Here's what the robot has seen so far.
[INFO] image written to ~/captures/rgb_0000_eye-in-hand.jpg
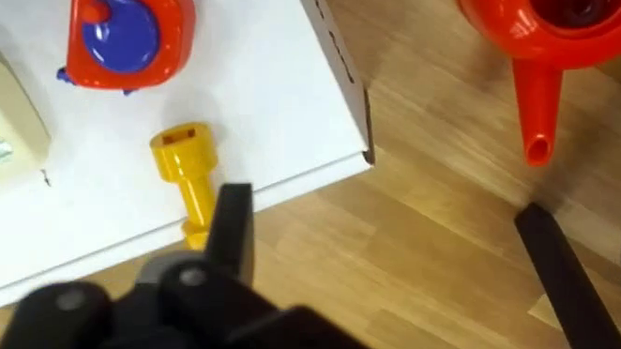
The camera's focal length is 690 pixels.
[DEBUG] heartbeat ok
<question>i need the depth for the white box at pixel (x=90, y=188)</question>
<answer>36.3 centimetres</answer>
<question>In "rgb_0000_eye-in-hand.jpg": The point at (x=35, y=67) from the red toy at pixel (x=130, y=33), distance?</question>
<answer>7.2 centimetres</answer>
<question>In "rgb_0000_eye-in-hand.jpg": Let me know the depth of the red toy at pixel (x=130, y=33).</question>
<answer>29.1 centimetres</answer>
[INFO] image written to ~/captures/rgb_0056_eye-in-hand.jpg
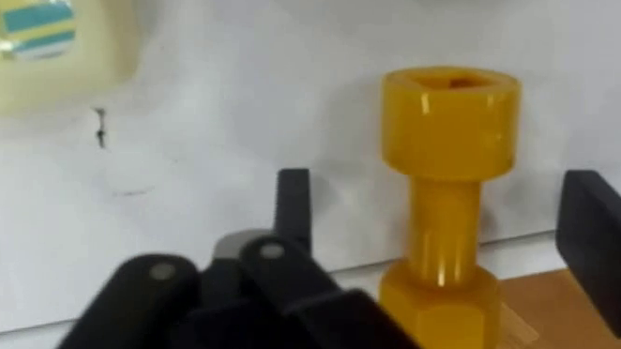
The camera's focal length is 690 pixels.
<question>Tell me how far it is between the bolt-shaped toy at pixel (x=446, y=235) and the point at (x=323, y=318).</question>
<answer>6.1 centimetres</answer>
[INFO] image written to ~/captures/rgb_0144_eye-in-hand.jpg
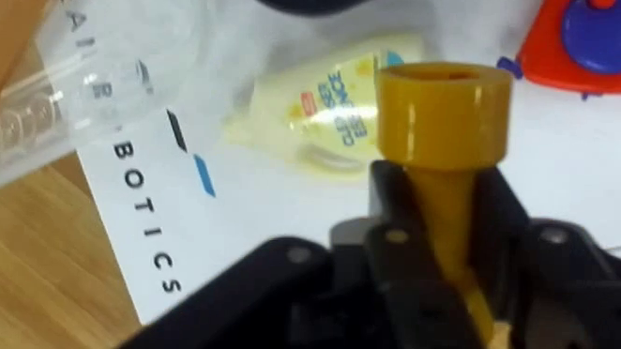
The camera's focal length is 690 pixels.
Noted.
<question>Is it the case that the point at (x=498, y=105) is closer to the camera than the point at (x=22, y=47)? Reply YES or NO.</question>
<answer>YES</answer>
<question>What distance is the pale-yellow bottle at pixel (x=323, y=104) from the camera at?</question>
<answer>28.6 centimetres</answer>
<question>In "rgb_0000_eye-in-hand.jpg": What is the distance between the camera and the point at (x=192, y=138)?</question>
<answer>32.1 centimetres</answer>
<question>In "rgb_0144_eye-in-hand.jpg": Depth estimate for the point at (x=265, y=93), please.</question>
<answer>29.7 centimetres</answer>
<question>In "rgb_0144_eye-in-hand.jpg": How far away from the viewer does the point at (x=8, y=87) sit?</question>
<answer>33.6 centimetres</answer>
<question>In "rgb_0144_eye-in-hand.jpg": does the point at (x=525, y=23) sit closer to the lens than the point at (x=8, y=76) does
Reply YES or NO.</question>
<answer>YES</answer>
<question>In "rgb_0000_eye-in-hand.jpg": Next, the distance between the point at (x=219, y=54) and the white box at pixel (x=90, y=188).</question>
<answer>10.3 centimetres</answer>
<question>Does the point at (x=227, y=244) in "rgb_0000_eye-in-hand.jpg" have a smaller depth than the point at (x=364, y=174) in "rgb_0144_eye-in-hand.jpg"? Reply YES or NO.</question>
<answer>YES</answer>
